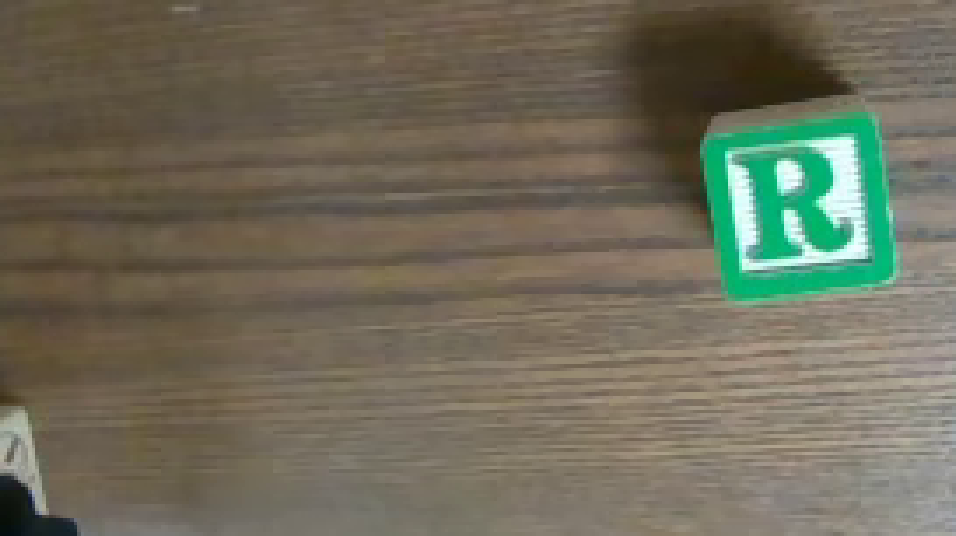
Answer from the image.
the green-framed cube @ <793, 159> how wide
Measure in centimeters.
About 3.0 centimeters across.

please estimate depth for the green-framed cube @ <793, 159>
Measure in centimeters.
19.5 centimeters or so.

